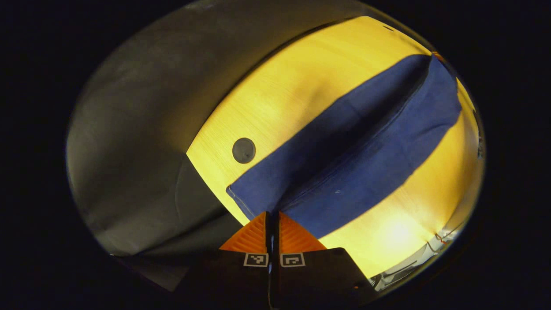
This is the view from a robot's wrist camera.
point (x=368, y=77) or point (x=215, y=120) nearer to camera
point (x=368, y=77)
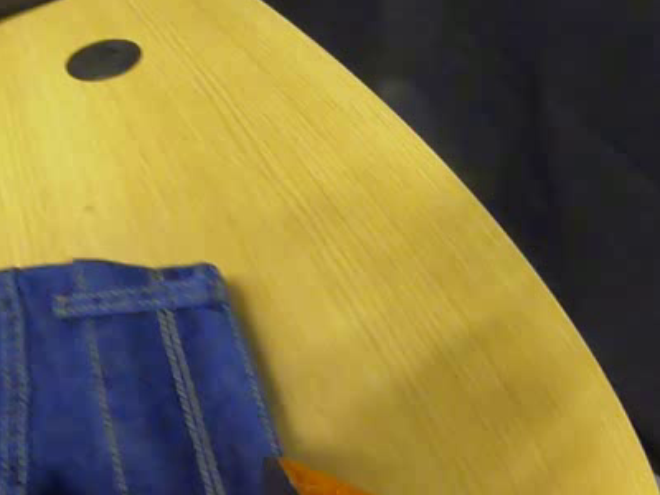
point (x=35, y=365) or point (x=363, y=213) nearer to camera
point (x=35, y=365)
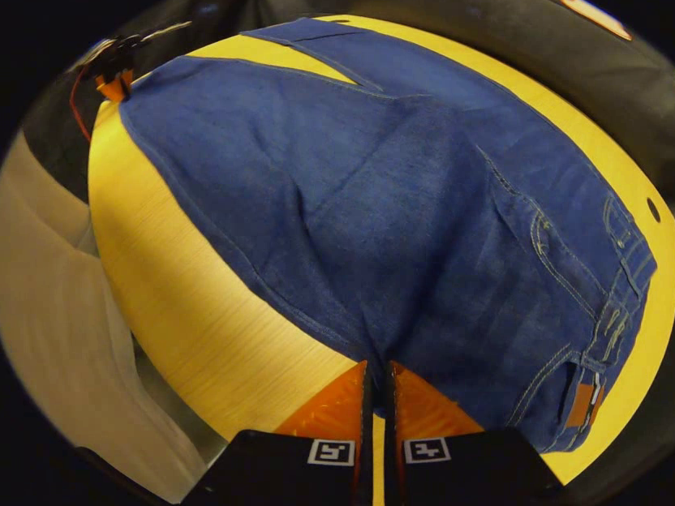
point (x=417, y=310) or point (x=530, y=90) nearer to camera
point (x=417, y=310)
